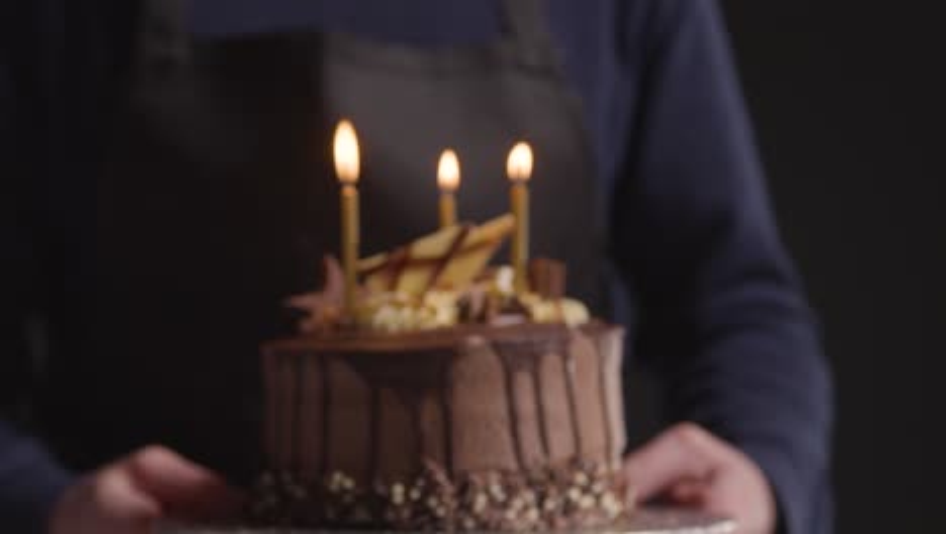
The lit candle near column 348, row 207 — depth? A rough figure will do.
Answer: Roughly 1.2 m.
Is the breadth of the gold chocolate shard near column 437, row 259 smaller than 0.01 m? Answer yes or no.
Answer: no
